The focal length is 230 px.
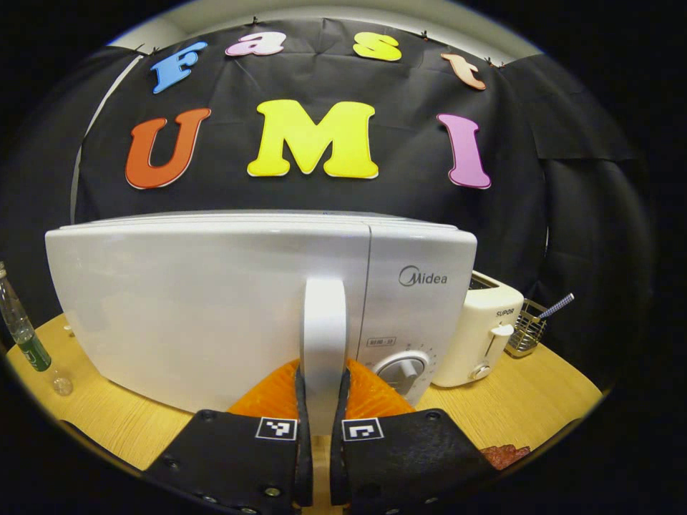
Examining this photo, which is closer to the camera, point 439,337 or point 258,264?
point 258,264

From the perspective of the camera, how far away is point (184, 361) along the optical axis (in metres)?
0.121

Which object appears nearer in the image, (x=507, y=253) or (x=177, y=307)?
(x=177, y=307)

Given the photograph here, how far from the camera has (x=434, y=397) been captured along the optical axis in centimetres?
23.2

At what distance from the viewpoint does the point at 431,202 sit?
21.53 inches

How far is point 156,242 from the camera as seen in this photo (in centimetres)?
9.9

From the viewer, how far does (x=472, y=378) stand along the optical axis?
23.4cm

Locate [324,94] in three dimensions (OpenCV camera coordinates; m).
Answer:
(-0.041, -0.526, 0.489)

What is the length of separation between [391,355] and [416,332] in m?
0.024

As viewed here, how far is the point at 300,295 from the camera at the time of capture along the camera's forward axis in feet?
0.389

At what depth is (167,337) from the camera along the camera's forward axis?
114mm

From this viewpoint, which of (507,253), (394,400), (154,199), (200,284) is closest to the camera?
(394,400)

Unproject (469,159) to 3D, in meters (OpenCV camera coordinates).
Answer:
(0.369, -0.319, 0.534)

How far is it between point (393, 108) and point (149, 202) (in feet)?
2.429

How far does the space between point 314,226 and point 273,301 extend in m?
0.051

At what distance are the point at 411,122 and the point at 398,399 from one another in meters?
0.688

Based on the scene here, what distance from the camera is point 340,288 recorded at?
0.375ft

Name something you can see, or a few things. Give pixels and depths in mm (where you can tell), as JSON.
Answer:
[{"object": "wire basket", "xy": [526, 330]}, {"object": "white microwave oven", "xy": [215, 300], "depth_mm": 113}, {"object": "wooden table", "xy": [514, 401]}, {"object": "clear bottle", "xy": [17, 322]}, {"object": "cream toaster", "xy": [483, 332], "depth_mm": 212}]
